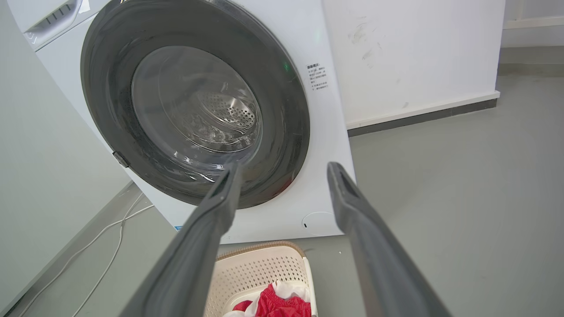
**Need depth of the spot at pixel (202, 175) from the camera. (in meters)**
0.576 m

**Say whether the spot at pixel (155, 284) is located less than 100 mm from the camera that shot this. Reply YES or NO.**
YES

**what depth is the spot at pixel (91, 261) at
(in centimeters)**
97.0 cm

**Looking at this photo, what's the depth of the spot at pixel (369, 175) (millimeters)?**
847 mm

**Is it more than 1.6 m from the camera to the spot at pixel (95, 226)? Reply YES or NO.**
NO

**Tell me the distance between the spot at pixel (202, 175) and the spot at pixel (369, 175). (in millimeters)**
618 mm

